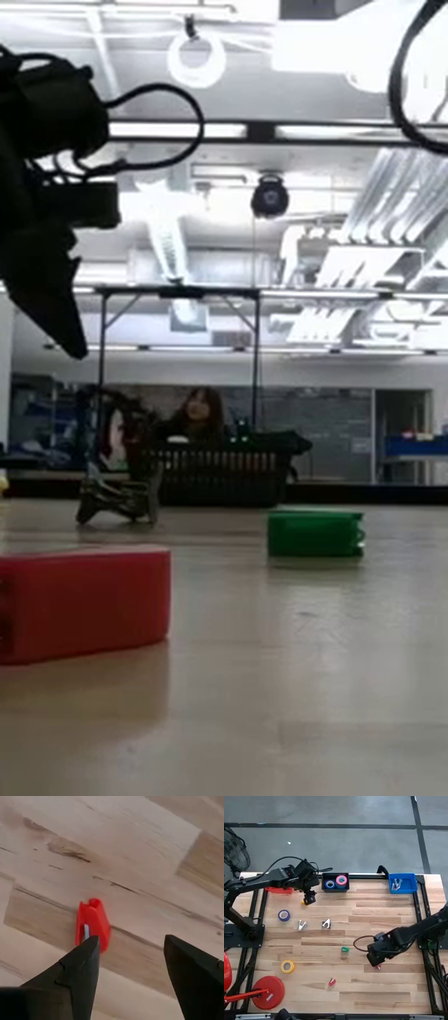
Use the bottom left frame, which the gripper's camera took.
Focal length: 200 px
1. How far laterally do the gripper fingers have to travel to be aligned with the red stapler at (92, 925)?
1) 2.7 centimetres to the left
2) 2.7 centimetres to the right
1
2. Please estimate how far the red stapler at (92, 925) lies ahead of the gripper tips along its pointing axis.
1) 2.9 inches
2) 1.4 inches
2
